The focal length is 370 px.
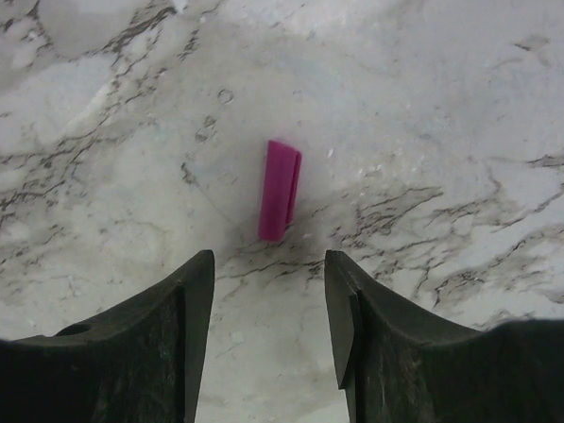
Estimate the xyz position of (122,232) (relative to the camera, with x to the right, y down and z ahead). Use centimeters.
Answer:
(-7.0, 0.9, 16.3)

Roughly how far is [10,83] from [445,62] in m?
0.168

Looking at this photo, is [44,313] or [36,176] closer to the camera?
[36,176]

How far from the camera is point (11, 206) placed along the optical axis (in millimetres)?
157

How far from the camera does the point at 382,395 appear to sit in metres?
0.067

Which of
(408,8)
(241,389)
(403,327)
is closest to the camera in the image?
(403,327)

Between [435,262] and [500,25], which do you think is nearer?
[500,25]

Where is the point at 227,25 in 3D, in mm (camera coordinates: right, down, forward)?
(-20, -69, 138)

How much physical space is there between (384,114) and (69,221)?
14.1 centimetres

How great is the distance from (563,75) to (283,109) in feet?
0.380

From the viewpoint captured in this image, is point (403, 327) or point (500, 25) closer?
point (403, 327)

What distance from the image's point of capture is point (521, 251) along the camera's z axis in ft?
0.578

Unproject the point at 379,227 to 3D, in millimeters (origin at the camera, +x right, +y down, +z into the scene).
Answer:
(44, 7, 168)

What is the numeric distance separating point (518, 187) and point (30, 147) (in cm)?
20.9

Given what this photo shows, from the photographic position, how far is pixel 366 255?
173mm

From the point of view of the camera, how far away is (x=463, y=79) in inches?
5.84

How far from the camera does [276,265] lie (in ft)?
0.565

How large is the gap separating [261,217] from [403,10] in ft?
0.324

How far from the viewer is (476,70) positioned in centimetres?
14.7

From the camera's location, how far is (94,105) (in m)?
0.145

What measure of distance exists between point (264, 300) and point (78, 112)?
4.44 inches

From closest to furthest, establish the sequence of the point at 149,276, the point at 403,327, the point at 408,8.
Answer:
the point at 403,327 < the point at 408,8 < the point at 149,276

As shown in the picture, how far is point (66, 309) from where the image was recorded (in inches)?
6.88
